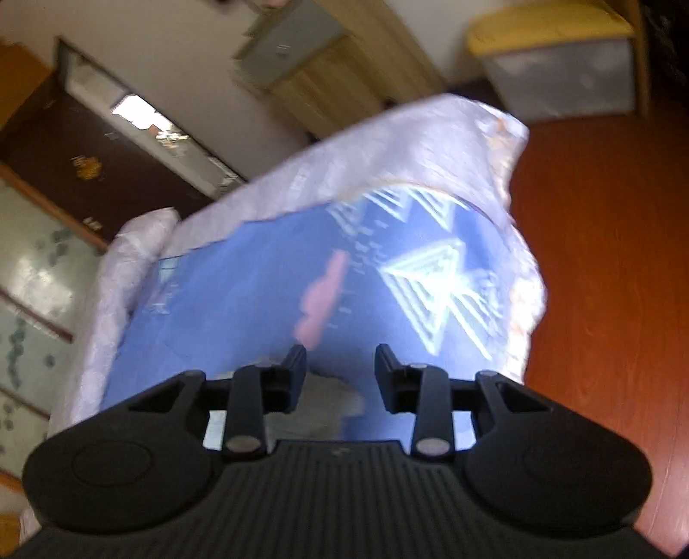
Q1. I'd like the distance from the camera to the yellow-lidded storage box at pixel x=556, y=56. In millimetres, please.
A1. 637

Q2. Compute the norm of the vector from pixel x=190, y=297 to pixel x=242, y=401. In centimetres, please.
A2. 50.3

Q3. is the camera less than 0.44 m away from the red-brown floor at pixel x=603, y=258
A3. no

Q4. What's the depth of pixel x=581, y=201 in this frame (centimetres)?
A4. 69.2

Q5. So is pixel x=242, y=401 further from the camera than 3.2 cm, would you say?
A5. yes

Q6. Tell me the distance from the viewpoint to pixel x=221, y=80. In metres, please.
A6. 1.304

